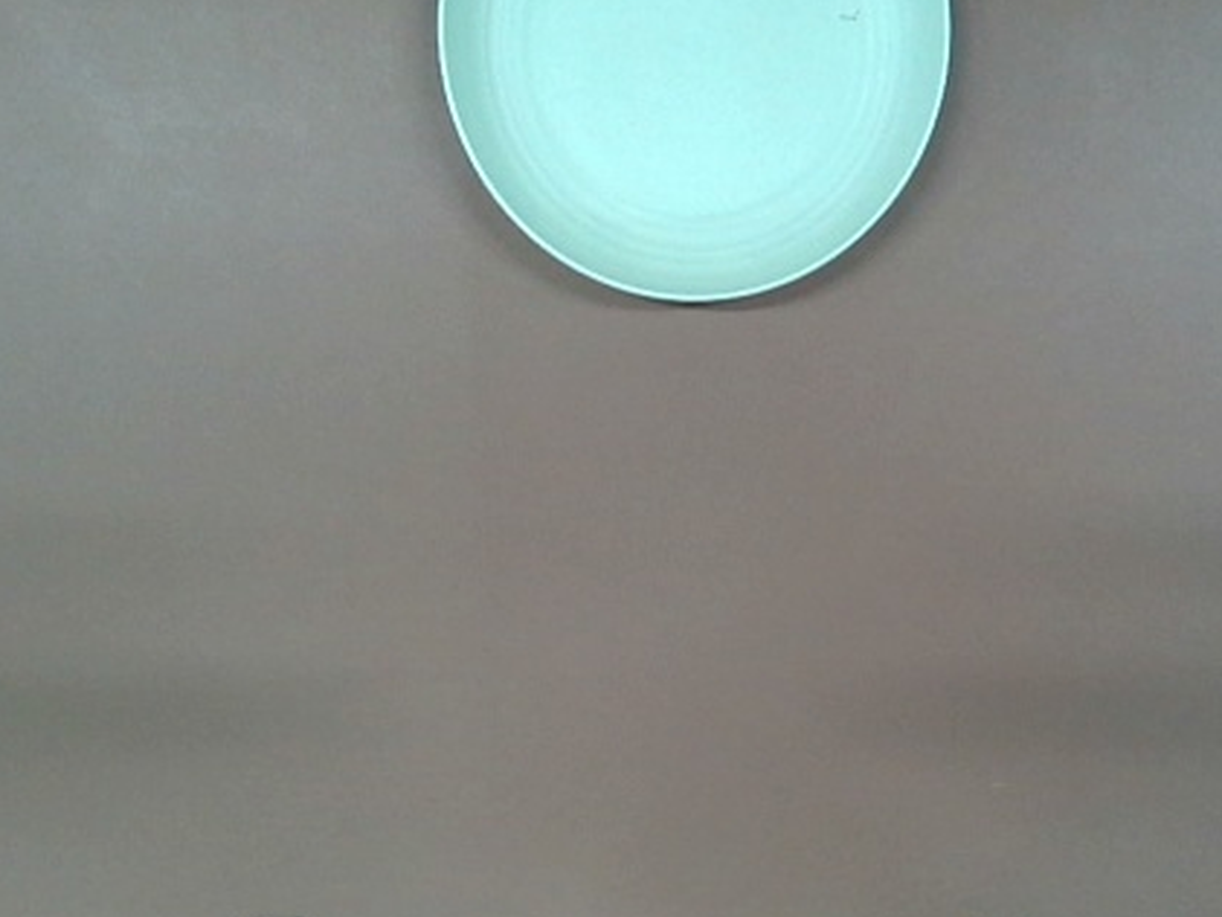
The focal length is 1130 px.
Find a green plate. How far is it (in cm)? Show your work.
Position in the image: (692, 65)
Endpoints: (442, 73), (947, 73)
Size in the image = 947 - 442 = 505 px
Real size ≈ 22.5 cm
Distance = focal length · real size / size in the image = 1130 · 22.5 / 505 = 50.3 cm
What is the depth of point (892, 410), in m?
0.542
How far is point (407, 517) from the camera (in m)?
0.562
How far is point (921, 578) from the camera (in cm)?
55.9
